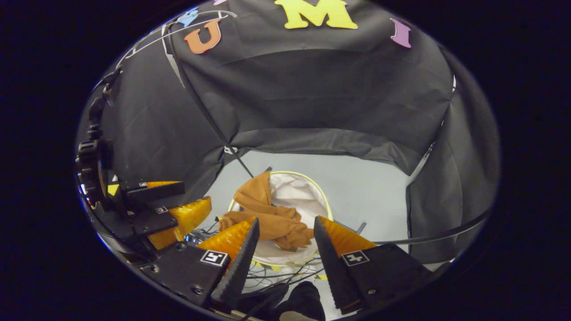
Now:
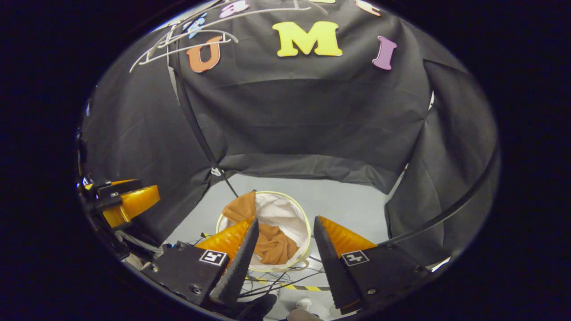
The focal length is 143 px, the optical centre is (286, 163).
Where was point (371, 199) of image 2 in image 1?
[392, 180]
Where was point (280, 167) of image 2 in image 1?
[297, 143]
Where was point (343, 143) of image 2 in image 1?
[365, 118]
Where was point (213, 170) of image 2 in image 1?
[226, 149]
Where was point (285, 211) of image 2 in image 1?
[302, 193]
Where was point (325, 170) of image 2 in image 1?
[345, 146]
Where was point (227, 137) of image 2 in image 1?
[238, 113]
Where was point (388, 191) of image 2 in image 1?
[410, 171]
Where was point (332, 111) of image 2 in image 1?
[352, 83]
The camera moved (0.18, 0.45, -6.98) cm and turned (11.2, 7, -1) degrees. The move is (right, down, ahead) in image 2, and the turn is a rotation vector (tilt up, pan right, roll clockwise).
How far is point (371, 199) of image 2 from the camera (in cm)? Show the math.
In image 1: (392, 180)
Lens distortion: too large to triangulate
Depth ≈ 98.3 cm
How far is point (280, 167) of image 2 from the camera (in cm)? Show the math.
In image 1: (297, 143)
Lens distortion: small
With the camera's turn undone = (297, 143) rotated by (-11.2, -7, 1) degrees = (280, 171)
Disparity in y = 171 - 167 = 4 px, too small to triangulate
Depth ≈ 113.4 cm
